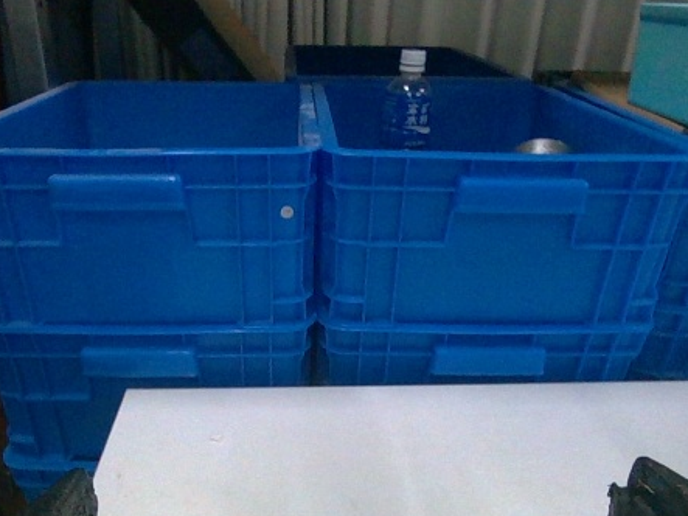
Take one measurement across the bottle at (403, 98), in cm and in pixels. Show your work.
True size ≈ 5.2 cm
Edge pixels: (387, 98), (429, 98)
Apparent size = 429 - 387 = 42 px
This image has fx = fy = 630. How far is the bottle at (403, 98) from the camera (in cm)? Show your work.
Depth = focal length × true size / apparent size = 630 × 5.2 / 42 = 78.0 cm
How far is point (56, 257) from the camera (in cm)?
52.3
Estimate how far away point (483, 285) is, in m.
0.558
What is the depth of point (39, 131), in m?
0.692
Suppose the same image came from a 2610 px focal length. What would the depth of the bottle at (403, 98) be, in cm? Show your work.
Depth = focal length × true size / apparent size = 2610 × 5.2 / 42 = 323.1 cm
